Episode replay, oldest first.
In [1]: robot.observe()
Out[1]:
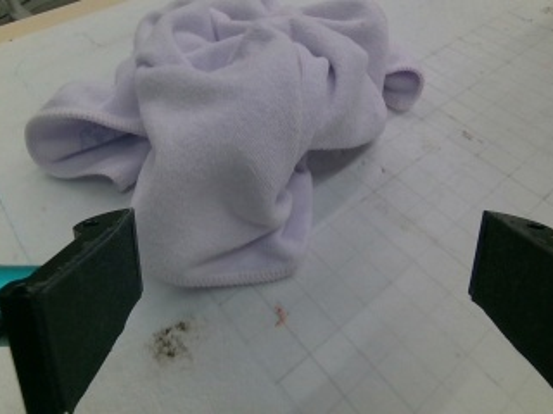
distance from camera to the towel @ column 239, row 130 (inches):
6.5
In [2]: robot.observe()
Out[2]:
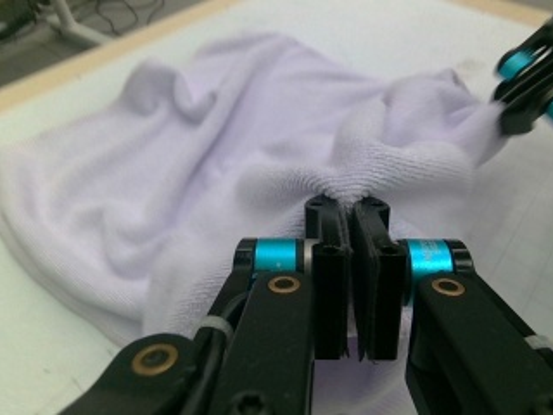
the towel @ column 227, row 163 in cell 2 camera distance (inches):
11.6
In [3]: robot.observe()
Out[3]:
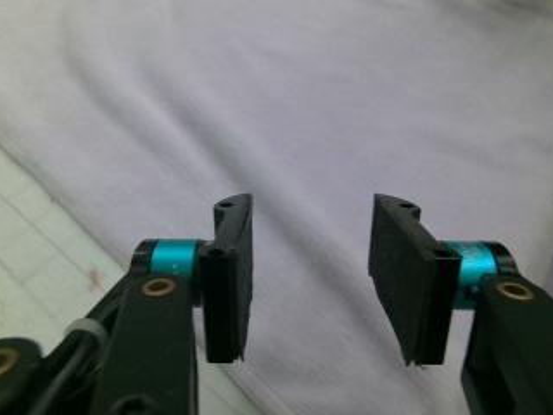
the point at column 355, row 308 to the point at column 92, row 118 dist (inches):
7.3
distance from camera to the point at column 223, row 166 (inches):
8.0
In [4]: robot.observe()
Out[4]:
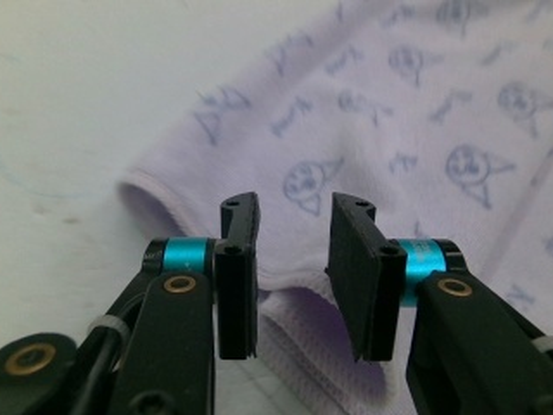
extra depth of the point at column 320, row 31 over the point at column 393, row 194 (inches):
1.6
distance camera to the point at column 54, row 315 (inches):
5.1
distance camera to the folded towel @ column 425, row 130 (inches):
7.7
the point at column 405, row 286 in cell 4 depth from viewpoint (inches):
3.2
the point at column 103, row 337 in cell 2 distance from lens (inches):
8.5
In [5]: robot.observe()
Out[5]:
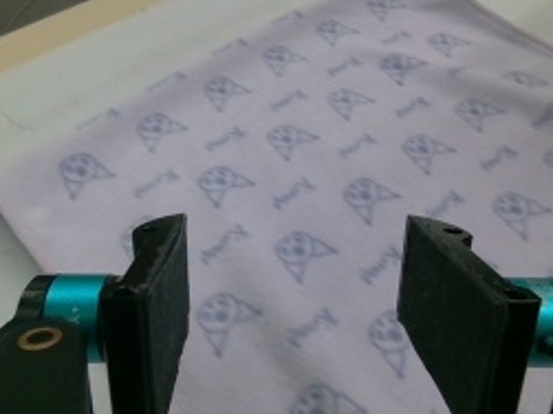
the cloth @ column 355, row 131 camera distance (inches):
12.1
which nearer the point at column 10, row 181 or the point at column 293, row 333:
point at column 293, row 333
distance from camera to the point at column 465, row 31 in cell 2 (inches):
16.7
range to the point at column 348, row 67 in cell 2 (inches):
15.1
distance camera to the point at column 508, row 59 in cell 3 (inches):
10.3
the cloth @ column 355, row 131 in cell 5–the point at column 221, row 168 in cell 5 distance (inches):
3.5
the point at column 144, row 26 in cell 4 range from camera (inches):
7.9
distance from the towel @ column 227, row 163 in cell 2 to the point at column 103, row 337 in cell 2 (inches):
5.7
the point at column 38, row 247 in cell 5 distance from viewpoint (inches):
9.4
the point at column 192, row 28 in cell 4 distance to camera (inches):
8.1
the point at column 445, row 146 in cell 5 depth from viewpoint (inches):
11.9
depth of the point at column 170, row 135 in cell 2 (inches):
12.7
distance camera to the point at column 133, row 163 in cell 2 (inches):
11.9
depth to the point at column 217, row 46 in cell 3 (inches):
10.4
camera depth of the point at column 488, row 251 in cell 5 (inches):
9.8
